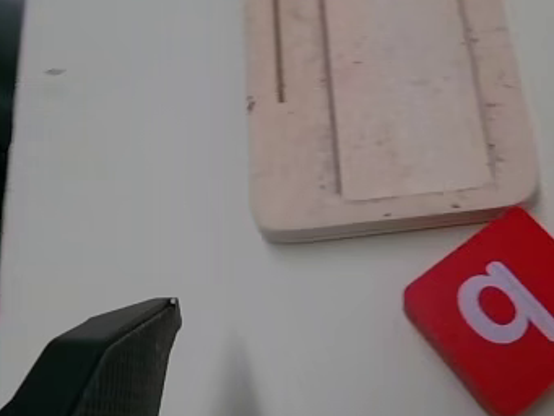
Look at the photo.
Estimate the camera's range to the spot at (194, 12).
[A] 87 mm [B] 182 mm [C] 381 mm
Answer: B
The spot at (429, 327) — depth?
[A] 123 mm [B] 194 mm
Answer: A
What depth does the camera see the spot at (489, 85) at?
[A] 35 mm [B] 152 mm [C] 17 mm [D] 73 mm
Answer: B
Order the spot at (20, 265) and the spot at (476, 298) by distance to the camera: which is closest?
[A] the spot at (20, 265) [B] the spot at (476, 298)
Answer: B
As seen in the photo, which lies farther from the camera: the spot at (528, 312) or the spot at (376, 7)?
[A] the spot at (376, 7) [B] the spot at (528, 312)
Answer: A
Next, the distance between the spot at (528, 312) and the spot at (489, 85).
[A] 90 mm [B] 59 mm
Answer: B
